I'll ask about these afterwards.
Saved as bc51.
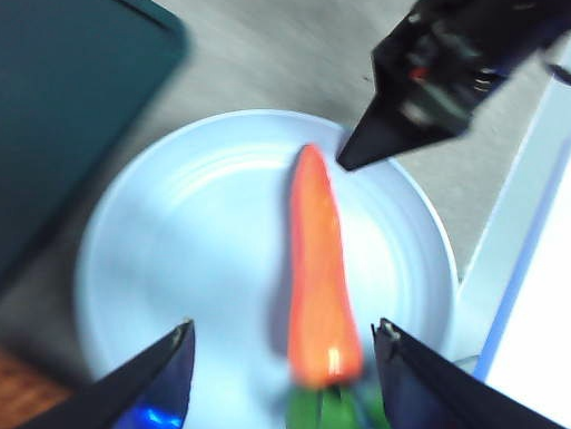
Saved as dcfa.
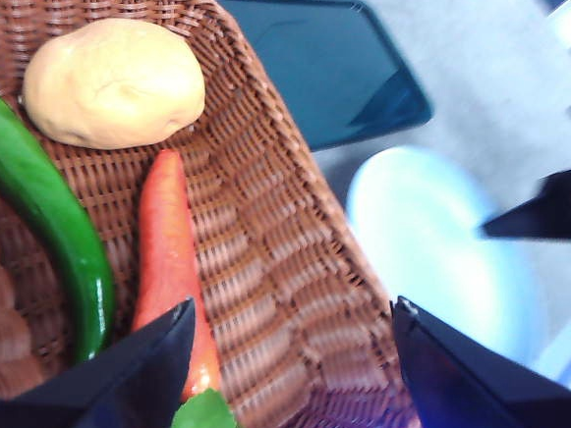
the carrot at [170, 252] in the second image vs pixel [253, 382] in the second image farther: the carrot at [170, 252] in the second image
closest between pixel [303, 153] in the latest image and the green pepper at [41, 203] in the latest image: the green pepper at [41, 203] in the latest image
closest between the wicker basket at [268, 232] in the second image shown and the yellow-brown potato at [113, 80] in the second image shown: the yellow-brown potato
